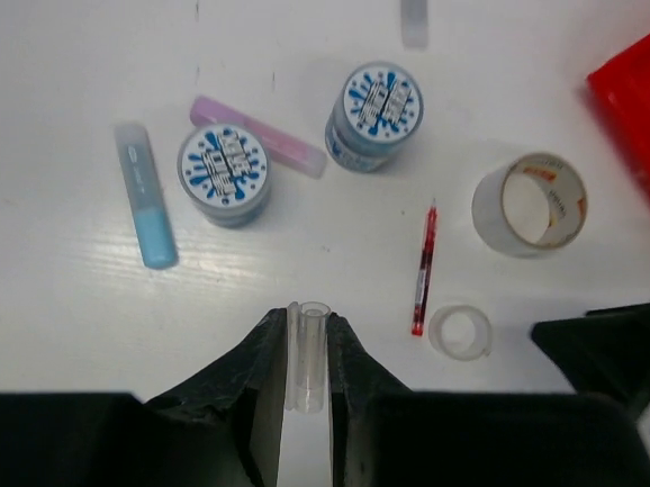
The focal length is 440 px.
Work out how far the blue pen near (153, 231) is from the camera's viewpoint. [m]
0.344 m.
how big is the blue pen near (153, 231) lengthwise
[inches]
4.8 in.
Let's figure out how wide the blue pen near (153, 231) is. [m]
0.024 m.
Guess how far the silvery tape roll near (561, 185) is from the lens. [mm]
396 mm.
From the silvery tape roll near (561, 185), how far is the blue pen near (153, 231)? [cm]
35.5 cm.
